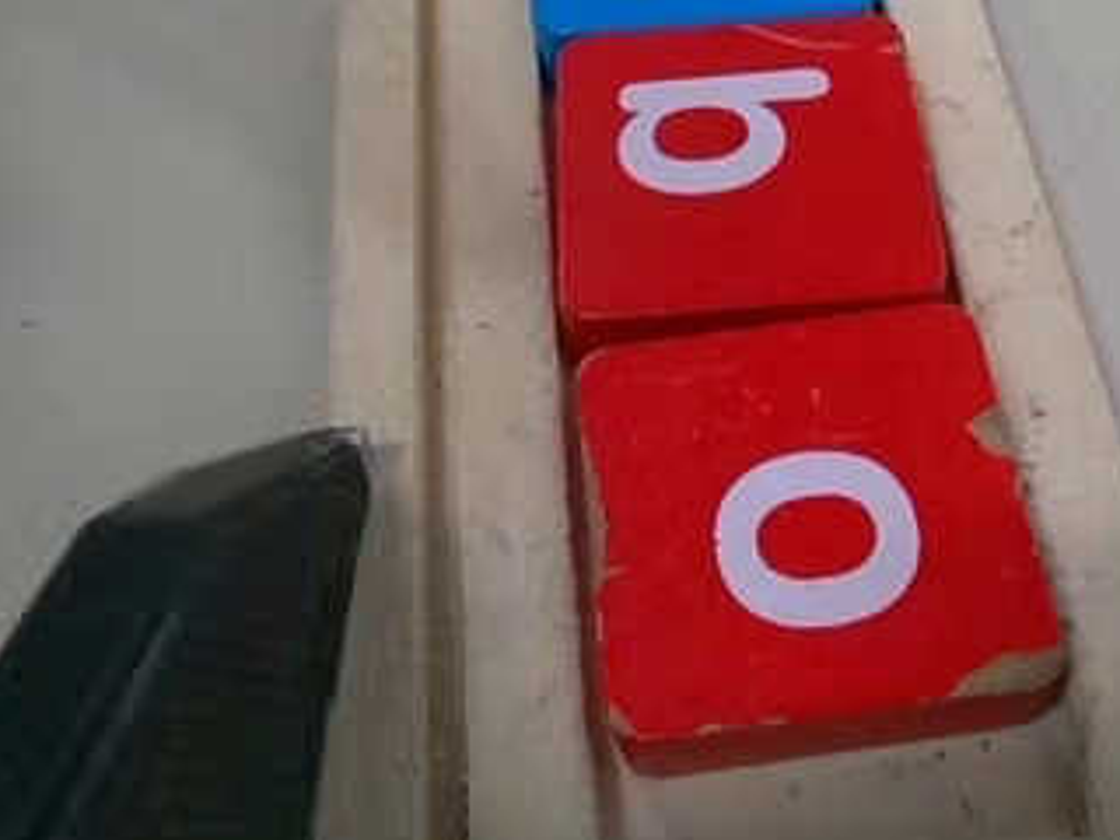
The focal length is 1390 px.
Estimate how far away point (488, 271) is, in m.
0.112
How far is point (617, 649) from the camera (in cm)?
8.8
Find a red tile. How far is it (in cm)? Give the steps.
Position in the image: (813, 544)
Edge pixels: (597, 568), (1023, 506)
Size in the image = sqrt((1023 - 597)^2 + (568 - 506)^2) = 430 px
Physical size: about 2.9 cm
Distance = focal length * physical size / size in the image = 1390 * 2.9 / 430 = 9.4 cm
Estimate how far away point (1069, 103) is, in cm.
12.6
